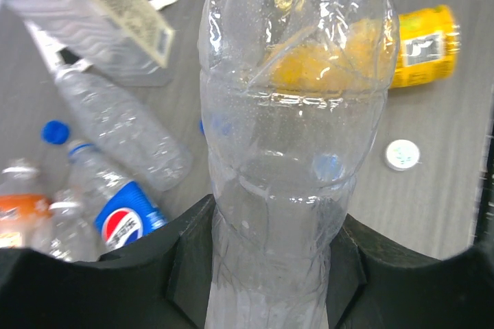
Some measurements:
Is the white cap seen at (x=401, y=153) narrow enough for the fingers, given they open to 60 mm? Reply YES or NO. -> YES
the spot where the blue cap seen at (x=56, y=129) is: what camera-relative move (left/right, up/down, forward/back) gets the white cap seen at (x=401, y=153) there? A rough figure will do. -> 406 mm left, then 34 mm up, then 85 mm forward
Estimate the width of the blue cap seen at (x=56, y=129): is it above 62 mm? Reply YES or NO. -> NO
